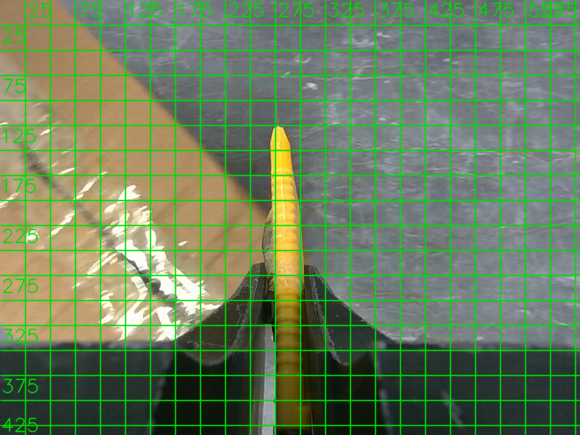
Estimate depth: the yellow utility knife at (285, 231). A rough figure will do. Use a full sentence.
The camera depth at the yellow utility knife at (285, 231) is 124 mm.
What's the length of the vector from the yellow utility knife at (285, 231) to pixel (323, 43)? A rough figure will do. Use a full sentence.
The yellow utility knife at (285, 231) and pixel (323, 43) sit about 245 mm from each other.
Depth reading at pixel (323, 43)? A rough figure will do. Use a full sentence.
The z-distance from the camera to pixel (323, 43) is 315 mm.
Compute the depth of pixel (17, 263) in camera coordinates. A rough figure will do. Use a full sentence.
Measured from the camera, pixel (17, 263) is 155 mm away.
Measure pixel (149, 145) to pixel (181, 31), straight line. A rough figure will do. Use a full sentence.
From pixel (149, 145) to pixel (181, 31) it is 200 mm.
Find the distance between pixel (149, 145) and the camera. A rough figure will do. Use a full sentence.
Pixel (149, 145) sits 161 mm from the camera.
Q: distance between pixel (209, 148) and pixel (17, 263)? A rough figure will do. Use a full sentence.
A string stretched from pixel (209, 148) to pixel (17, 263) would measure 172 mm.
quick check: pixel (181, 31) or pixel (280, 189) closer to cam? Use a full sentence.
Measured from the camera, the closer of pixel (181, 31) and pixel (280, 189) is pixel (280, 189).
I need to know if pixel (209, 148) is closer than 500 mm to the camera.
Yes
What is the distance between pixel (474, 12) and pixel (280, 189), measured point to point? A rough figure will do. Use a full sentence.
The actual distance between pixel (474, 12) and pixel (280, 189) is close to 299 mm.
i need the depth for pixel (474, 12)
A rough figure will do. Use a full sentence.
The camera sees pixel (474, 12) at a depth of 322 mm.
